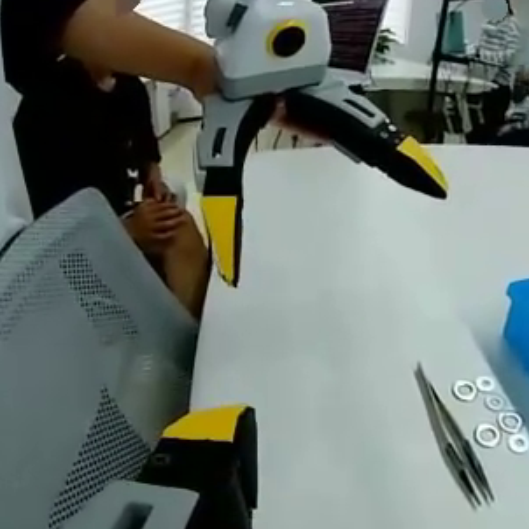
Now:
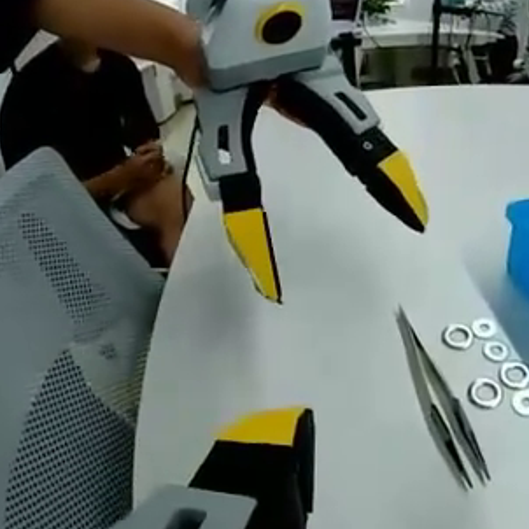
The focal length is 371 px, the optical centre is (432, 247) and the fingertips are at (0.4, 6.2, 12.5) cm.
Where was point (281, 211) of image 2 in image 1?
[286, 259]
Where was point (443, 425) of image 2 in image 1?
[457, 459]
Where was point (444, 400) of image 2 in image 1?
[456, 440]
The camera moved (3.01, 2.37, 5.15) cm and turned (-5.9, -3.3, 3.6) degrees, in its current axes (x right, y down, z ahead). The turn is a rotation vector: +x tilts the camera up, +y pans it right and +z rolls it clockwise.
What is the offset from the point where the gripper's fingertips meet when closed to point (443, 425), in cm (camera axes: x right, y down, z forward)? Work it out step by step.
Same point in image 1: (457, 459)
Lens distortion: too large to triangulate
Depth ≈ 17.2 cm
Right of the camera ≈ 0.6 cm
Down from the camera ≈ 9.0 cm
From the fingertips = (right, down, depth) - fingertips = (0.6, 9.0, 17.2) - (0.4, 6.2, 12.5) = (0.2, 2.8, 4.7) cm
Would closing now pinch that exact spot? no
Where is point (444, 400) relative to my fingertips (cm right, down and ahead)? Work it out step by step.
Same point in image 1: (456, 440)
Lens distortion: too large to triangulate
Depth ≈ 18.5 cm
Right of the camera ≈ 0.6 cm
Down from the camera ≈ 8.1 cm
From the fingertips = (right, down, depth) - fingertips = (0.6, 8.1, 18.5) - (0.4, 6.2, 12.5) = (0.2, 1.9, 6.0) cm
Would closing now pinch that exact spot? no
